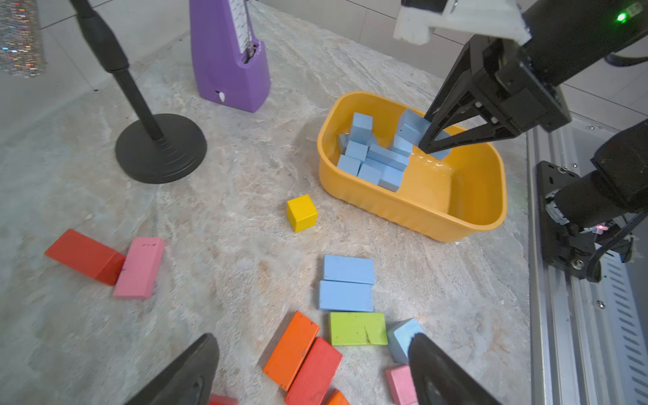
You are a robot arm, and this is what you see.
> Test: the orange brick at pixel [290, 350] width greater than 4.4 cm?
Options: No | Yes
No
> What length does the lime green brick at pixel [357, 327] have?
Options: 2.9 cm | 5.8 cm | 0.7 cm | 1.4 cm
5.8 cm
> Which has the lower depth value, the orange brick at pixel [290, 350] or the purple metronome at pixel [227, 62]?
Options: the purple metronome | the orange brick
the orange brick
> Which is closest to the camera between the yellow cube at pixel [301, 213] and the red brick at pixel [315, 371]?
Options: the red brick | the yellow cube
the red brick
